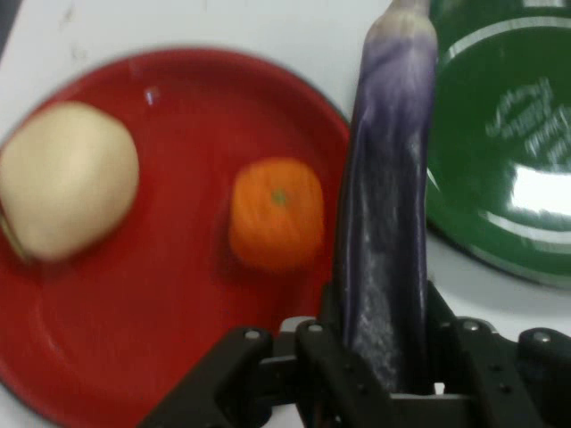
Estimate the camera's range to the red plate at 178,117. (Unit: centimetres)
about 36.0 cm

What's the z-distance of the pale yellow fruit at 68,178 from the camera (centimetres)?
about 29.5 cm

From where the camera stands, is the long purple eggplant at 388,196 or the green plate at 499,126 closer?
the long purple eggplant

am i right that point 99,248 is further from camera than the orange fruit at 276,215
yes

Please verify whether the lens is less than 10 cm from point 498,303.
no

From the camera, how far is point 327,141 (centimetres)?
about 32.4 cm

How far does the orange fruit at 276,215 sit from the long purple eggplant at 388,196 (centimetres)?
about 11.9 cm

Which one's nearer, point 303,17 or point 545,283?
point 545,283

